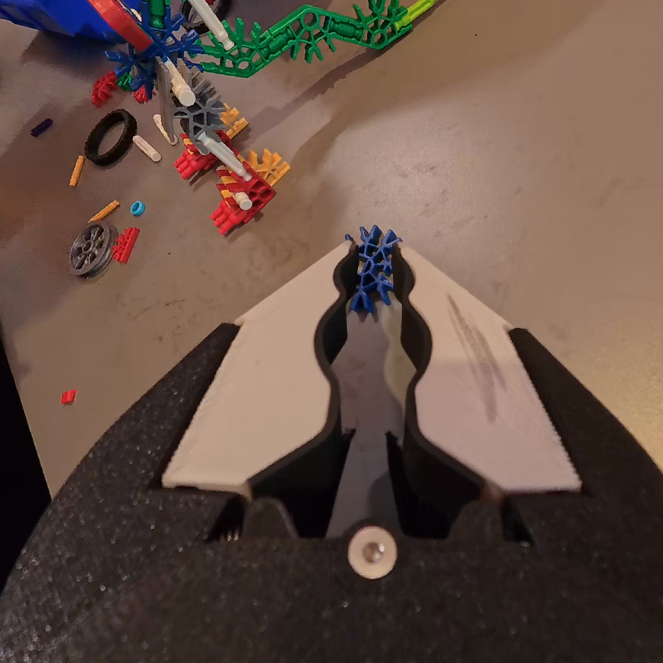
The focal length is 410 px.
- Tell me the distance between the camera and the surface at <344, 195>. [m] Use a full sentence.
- The distance from the camera to the surface at <344, 195> is 0.19 m.
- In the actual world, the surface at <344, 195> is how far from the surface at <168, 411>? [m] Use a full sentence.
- The Euclidean distance from the surface at <344, 195> to the surface at <168, 411> measures 0.14 m.
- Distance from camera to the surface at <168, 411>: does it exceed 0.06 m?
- Yes.
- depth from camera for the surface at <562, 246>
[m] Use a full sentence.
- The surface at <562, 246> is at a depth of 0.14 m.
